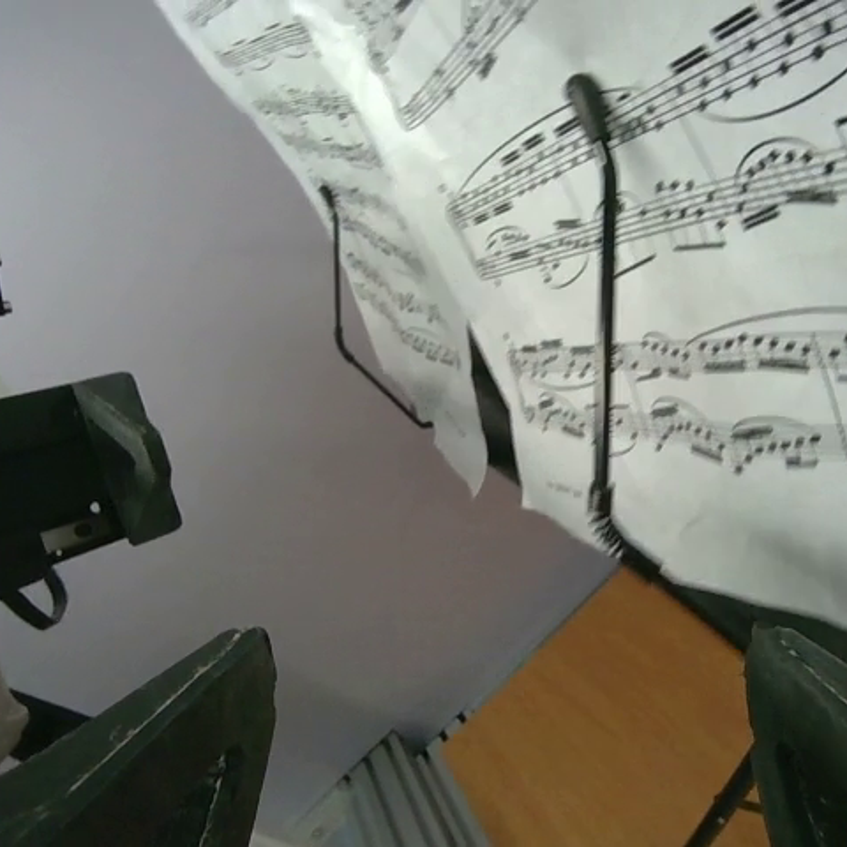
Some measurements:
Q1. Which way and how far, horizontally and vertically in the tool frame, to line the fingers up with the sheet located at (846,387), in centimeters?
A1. You'd move 5.4 centimeters to the right and 2.8 centimeters up.

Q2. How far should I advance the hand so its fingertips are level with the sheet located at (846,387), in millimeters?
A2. 31 millimeters.

